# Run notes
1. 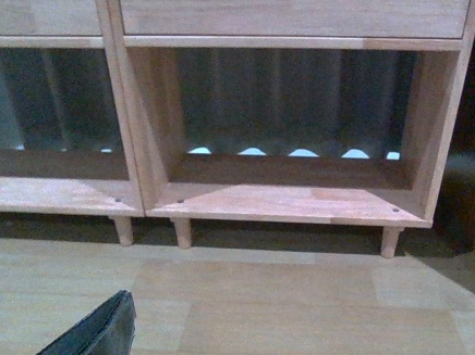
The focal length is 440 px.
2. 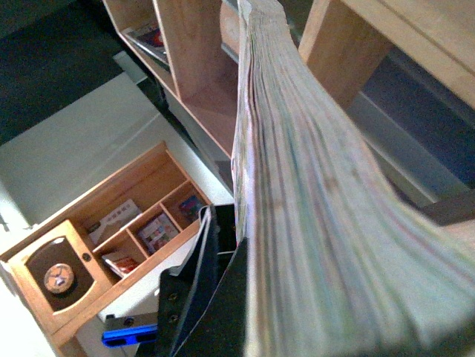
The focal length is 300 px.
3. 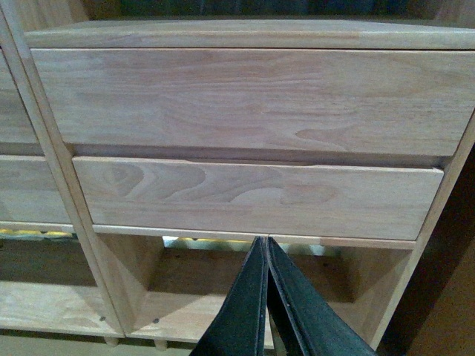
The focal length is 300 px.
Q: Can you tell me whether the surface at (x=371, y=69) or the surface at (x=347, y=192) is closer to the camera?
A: The surface at (x=371, y=69) is in front.
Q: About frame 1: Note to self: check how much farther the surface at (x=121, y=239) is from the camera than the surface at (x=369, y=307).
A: The surface at (x=121, y=239) is 21.4 centimeters farther back.
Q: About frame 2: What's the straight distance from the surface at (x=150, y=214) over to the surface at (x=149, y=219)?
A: Somewhere around 4.2 centimeters.
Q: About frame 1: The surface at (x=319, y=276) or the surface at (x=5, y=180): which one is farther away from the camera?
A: The surface at (x=5, y=180) is the farther one.
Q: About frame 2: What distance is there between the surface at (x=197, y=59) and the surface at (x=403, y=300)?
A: That's roughly 73.4 centimeters.
